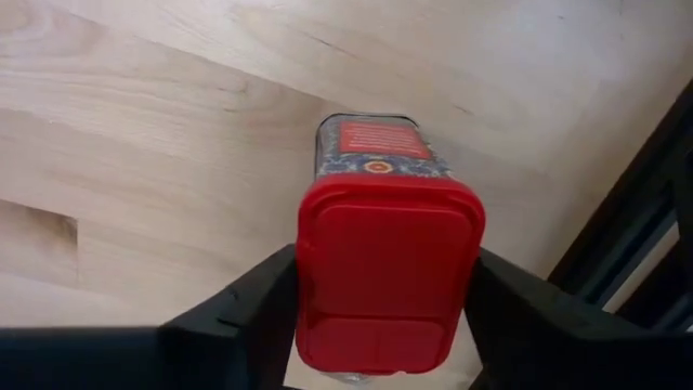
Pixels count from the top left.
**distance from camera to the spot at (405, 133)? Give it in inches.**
The camera is separated from the spot at (405, 133) by 5.0 inches.

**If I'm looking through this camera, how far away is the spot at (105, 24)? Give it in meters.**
The camera is separated from the spot at (105, 24) by 0.136 meters.

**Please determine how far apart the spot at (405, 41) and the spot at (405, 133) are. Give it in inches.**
The vector from the spot at (405, 41) to the spot at (405, 133) has a length of 1.7 inches.

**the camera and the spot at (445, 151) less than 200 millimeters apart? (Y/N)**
Y.

